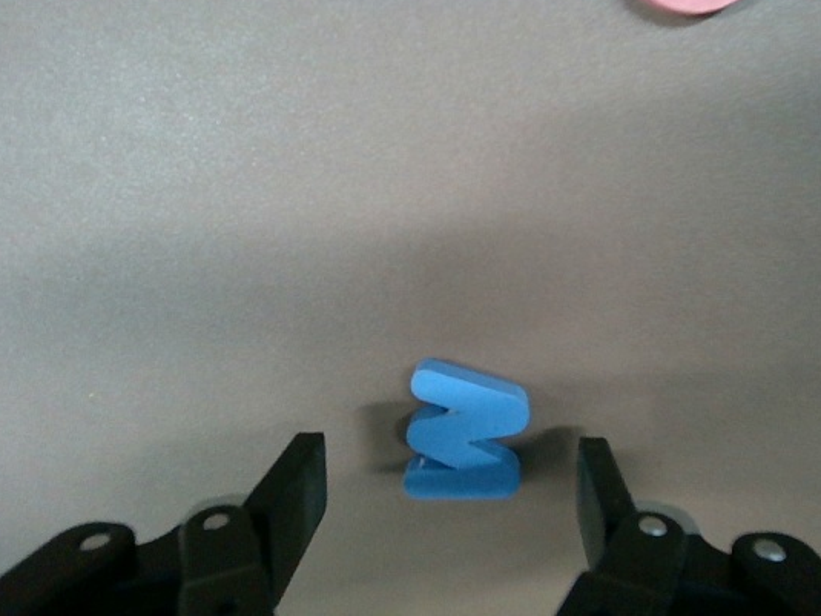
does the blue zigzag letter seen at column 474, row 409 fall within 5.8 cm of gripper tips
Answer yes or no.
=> yes
